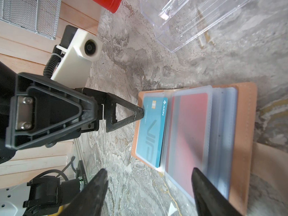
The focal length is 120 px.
Ignoring sideways offset, the card holder located at 246,112 is ahead of the fingertips along the gripper's axis by 2.3 cm.
You point straight at the card holder located at 246,112 after moving 7.7 cm to the right and 4.1 cm up.
The in-plane displacement between the gripper axis and the red card located at 189,131 amounts to 4.0 cm to the right and 1.2 cm up.
